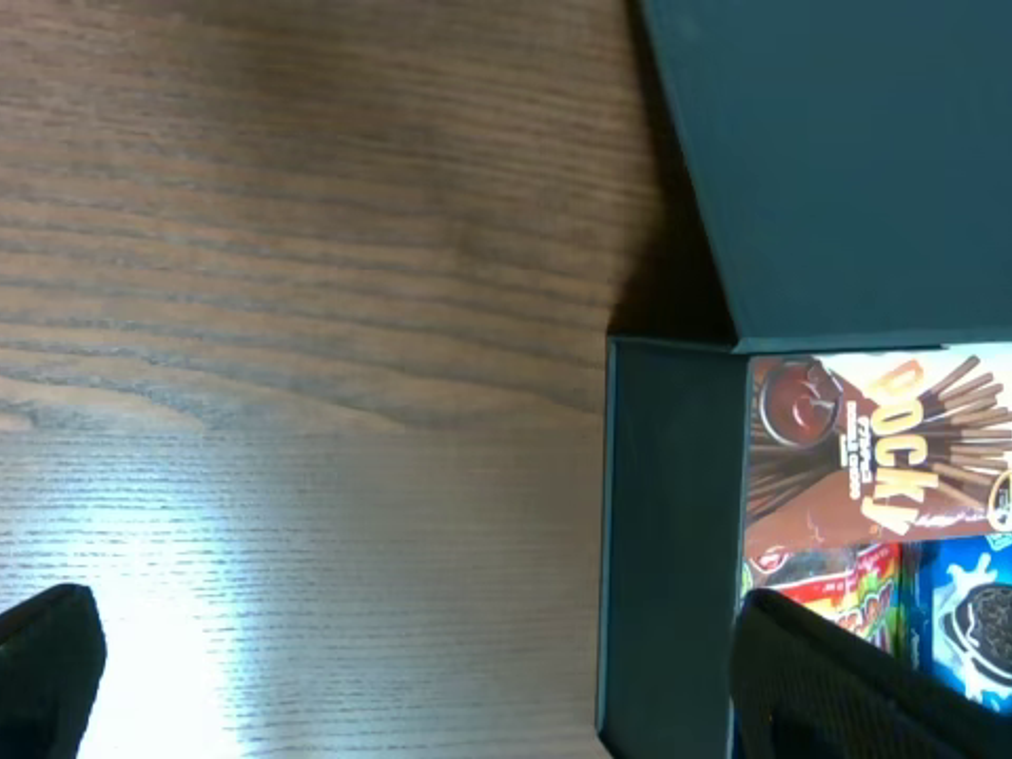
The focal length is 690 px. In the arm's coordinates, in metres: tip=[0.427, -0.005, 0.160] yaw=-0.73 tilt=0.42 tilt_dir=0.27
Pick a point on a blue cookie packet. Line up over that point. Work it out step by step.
Blue cookie packet: at (964, 572)
Where the gripper would land: (304, 424)
Gap right in the image ≈ 0.271 m
Gap up in the image ≈ -0.065 m
Image right, in the arm's axes = (cos(yaw), sin(yaw)) = (cos(-0.73), sin(-0.73)) = (0.745, -0.667)
Image up, in the arm's axes = (-sin(yaw), cos(yaw)) = (0.667, 0.745)
Move = gap right × image right + gap up × image up = 0.271 × (0.745, -0.667) + (-0.065) × (0.667, 0.745) = (0.159, -0.229) m
Target = tip + move = (0.427, -0.005) + (0.159, -0.229) = (0.586, -0.234) m
Length of the move = √(0.159² + (-0.229)²) = 0.279 m
Already lined up (within 0.02 m)? 0.279 ≥ 0.02, so no
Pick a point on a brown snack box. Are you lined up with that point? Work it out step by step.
Brown snack box: at (894, 433)
Where the gripper would land: (304, 424)
Gap right in the image ≈ 0.208 m
Gap up in the image ≈ 0.000 m
Image right, in the arm's axes = (cos(yaw), sin(yaw)) = (cos(-0.73), sin(-0.73)) = (0.745, -0.667)
Image up, in the arm's axes = (-sin(yaw), cos(yaw)) = (0.667, 0.745)
Move = gap right × image right + gap up × image up = 0.208 × (0.745, -0.667) + 0.000 × (0.667, 0.745) = (0.155, -0.139) m
Target = tip + move = (0.427, -0.005) + (0.155, -0.139) = (0.582, -0.144) m
Length of the move = √(0.155² + (-0.139)²) = 0.208 m
Lined up (within 0.02 m)? 0.208 ≥ 0.02, so no
